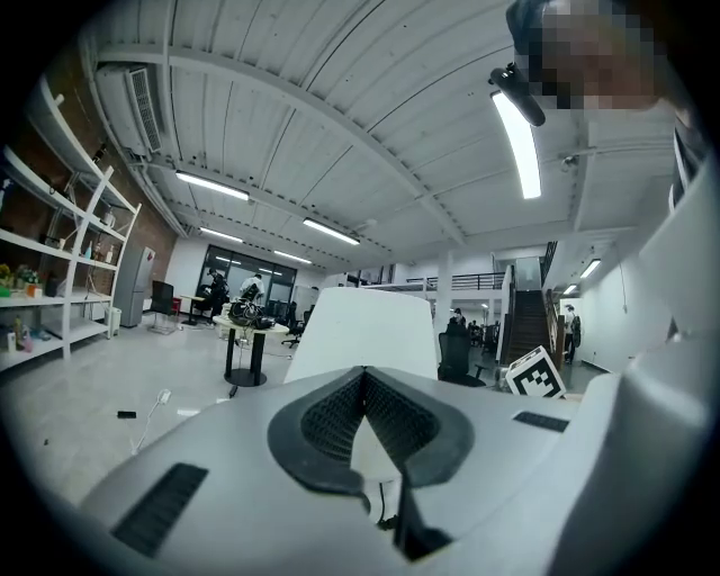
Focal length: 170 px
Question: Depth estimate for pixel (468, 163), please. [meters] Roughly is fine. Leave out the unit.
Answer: 1.48

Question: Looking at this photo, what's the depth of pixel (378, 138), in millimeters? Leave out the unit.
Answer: 1467

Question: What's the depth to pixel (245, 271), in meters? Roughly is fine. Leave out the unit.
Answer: 4.45

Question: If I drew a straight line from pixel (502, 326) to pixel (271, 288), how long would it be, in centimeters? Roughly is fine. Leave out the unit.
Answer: 632

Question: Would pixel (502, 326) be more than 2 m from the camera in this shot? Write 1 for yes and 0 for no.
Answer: 1

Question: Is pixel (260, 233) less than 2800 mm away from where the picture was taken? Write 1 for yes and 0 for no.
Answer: 0

